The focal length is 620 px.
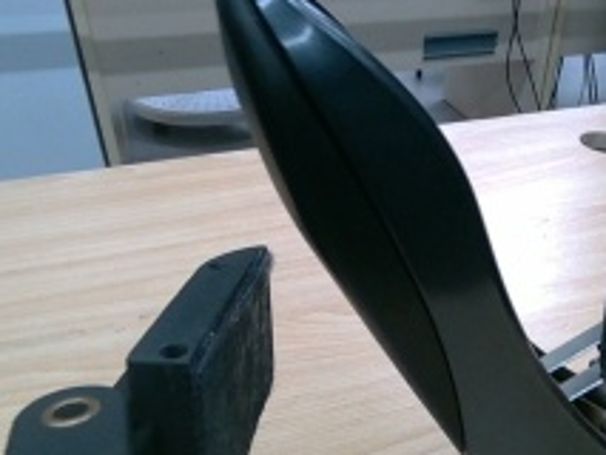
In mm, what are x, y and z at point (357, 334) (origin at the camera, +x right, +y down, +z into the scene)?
(31, 61, 348)

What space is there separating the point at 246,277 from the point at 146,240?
1.199 ft

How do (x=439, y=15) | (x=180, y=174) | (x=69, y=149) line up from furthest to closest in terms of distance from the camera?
(x=439, y=15) > (x=69, y=149) > (x=180, y=174)

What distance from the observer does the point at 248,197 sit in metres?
0.488

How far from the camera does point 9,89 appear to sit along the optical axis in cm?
135.4

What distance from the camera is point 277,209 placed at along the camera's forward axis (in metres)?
0.472

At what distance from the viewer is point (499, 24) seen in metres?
1.579

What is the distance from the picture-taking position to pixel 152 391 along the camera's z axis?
0.070 metres

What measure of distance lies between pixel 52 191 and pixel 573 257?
394 millimetres

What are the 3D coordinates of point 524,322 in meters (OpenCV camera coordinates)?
(0.130, 0.056, 0.347)

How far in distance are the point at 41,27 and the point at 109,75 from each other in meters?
0.177

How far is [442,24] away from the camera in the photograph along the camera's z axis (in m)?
1.569

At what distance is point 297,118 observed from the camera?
0.077 meters

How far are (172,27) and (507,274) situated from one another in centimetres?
121.9

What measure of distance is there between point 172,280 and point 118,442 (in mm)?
345

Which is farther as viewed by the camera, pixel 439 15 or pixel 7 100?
pixel 439 15

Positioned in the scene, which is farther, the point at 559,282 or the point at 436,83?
the point at 436,83

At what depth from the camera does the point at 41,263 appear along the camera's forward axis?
425 millimetres

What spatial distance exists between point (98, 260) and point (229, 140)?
161.8cm

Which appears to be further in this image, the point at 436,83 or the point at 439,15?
the point at 436,83

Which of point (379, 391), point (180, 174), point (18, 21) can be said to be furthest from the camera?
point (18, 21)

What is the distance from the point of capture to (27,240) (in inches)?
17.72

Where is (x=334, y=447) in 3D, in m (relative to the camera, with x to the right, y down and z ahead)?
(0.015, 0.103, 0.283)
